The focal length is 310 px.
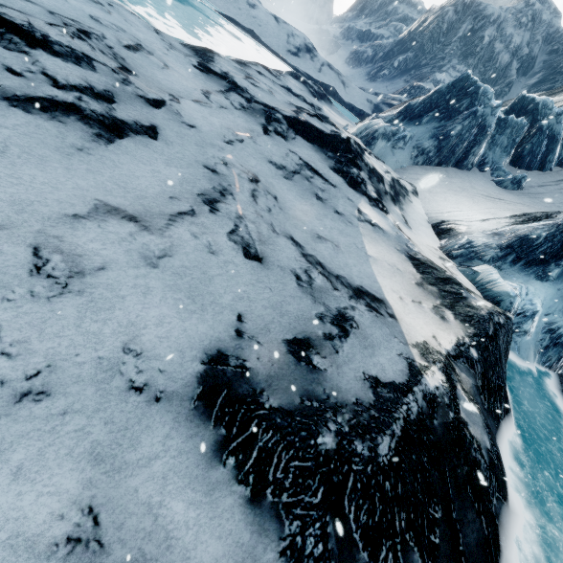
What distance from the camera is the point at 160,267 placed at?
4583 millimetres

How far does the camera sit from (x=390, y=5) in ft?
249

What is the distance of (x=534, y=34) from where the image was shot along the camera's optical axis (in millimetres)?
54969

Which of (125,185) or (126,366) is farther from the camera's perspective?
(125,185)

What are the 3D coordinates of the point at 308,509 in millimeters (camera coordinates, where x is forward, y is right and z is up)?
(3341, 297, -2443)

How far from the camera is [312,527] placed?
10.7 feet

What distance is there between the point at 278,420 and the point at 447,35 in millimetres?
73792

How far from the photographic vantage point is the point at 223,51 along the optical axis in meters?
20.6

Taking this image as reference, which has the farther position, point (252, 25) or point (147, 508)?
point (252, 25)

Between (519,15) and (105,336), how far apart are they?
3270 inches

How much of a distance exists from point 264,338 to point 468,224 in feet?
50.8

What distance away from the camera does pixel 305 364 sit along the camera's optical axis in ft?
14.8

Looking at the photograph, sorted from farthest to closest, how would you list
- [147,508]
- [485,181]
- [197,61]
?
[485,181], [197,61], [147,508]

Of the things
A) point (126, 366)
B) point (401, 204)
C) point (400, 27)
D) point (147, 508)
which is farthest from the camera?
point (400, 27)

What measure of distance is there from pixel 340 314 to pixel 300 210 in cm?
423

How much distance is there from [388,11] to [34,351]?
103m

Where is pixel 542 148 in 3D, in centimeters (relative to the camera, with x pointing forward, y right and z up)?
(2366, 2085, 1060)

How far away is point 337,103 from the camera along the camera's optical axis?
33438 millimetres

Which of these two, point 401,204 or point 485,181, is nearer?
point 401,204

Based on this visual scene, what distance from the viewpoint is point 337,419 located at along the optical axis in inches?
156

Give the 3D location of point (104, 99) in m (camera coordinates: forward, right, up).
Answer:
(6.62, -3.81, 3.95)

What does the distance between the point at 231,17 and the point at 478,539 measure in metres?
41.3

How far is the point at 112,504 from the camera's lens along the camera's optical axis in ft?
9.23
